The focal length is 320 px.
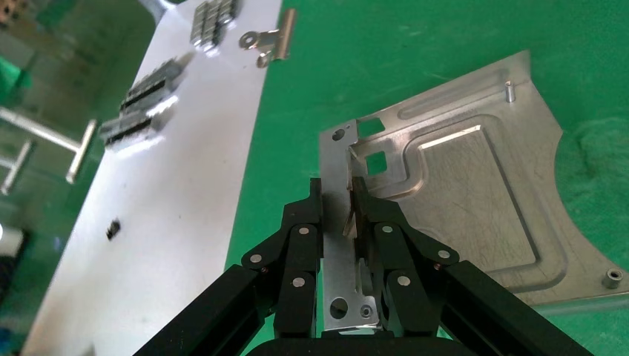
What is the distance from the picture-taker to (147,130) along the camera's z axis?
576 mm

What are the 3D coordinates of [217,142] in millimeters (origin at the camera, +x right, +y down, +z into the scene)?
(-152, -62, 502)

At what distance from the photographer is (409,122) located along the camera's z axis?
8.87 inches

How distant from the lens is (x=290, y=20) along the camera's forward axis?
358 millimetres

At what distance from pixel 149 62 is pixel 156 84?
12.8 cm

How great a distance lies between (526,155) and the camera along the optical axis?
194 millimetres

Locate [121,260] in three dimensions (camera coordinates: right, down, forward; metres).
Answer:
(-0.299, 0.122, 0.494)

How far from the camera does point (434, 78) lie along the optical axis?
254 millimetres

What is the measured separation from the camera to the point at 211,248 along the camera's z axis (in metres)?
0.427

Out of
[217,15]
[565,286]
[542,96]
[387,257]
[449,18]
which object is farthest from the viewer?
[217,15]

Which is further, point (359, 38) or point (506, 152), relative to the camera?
point (359, 38)

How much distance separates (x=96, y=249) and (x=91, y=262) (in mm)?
21

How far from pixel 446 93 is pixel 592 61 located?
0.092m

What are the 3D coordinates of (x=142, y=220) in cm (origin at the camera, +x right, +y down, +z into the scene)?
(-27.2, 6.1, 50.6)

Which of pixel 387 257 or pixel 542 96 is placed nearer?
pixel 387 257

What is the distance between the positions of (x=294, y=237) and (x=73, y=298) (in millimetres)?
573

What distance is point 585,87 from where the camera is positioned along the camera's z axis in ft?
0.659

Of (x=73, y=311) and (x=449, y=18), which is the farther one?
(x=73, y=311)

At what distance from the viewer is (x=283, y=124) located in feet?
0.998

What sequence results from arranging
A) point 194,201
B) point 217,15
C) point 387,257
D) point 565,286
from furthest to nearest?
point 217,15 > point 194,201 > point 565,286 > point 387,257

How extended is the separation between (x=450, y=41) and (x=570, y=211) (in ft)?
0.519

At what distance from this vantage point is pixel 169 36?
71.4cm
